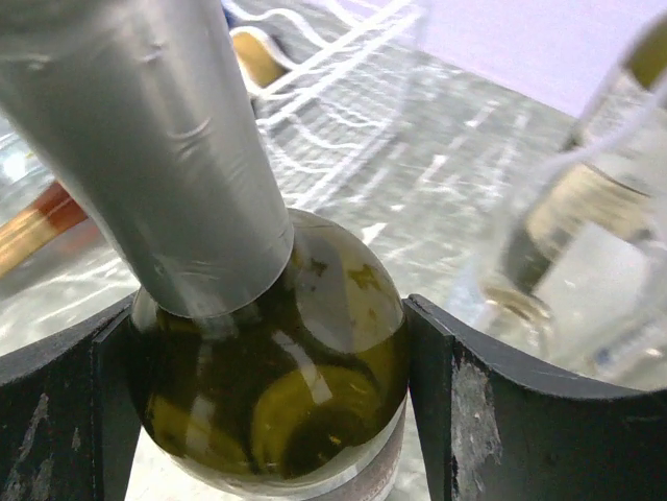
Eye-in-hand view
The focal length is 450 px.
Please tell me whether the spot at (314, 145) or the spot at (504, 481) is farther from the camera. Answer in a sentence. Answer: The spot at (314, 145) is more distant.
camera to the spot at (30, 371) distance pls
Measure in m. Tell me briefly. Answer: 0.078m from the camera.
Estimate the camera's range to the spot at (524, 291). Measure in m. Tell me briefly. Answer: About 0.354m from the camera.
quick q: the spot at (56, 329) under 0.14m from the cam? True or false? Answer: False
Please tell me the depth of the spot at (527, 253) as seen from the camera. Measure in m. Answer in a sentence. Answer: I'd estimate 0.338m.
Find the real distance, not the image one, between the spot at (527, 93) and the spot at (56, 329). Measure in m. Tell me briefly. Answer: Around 0.536m.
